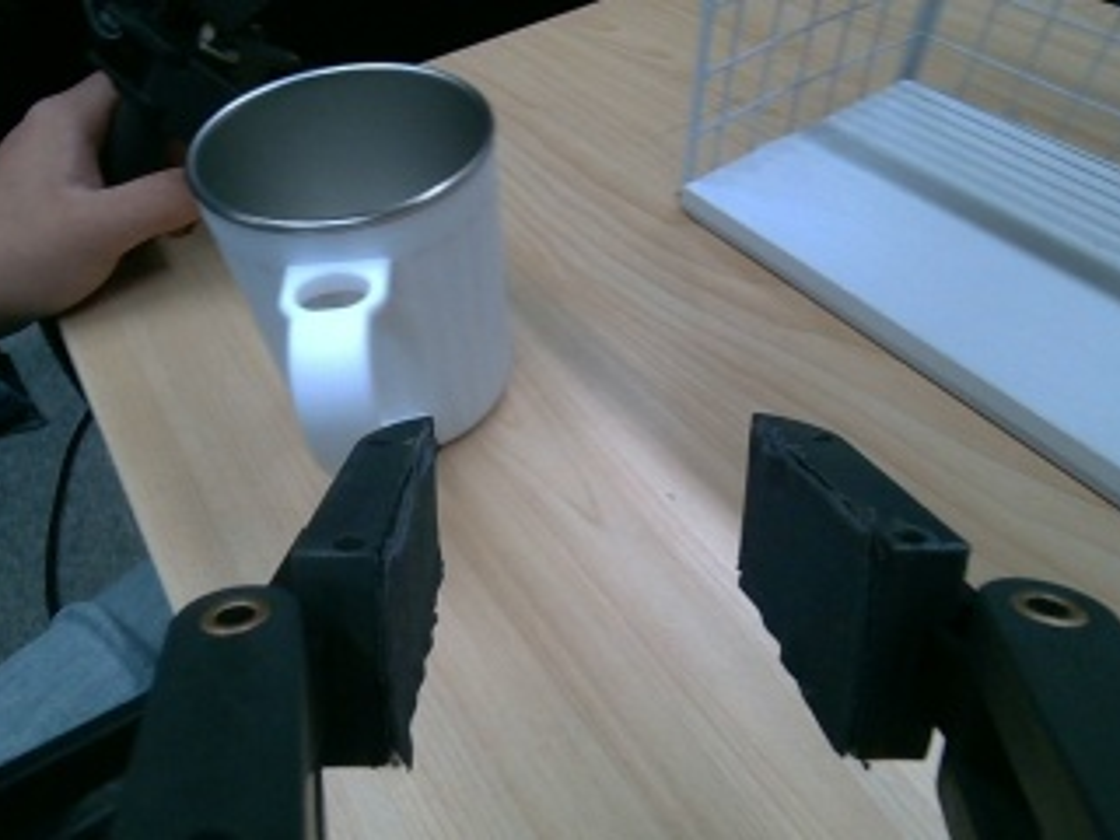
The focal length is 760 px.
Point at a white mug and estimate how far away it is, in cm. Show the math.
Location: (341, 162)
Endpoints: (244, 287), (500, 228)
Span in the image = √((500 − 244)² + (287 − 228)²) = 263 px
Real span ≈ 7.3 cm
Depth = focal length × real span / span in the image = 760 × 7.3 / 263 = 21.1 cm
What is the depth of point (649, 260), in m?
0.329
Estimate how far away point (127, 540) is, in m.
1.066
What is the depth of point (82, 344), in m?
0.312
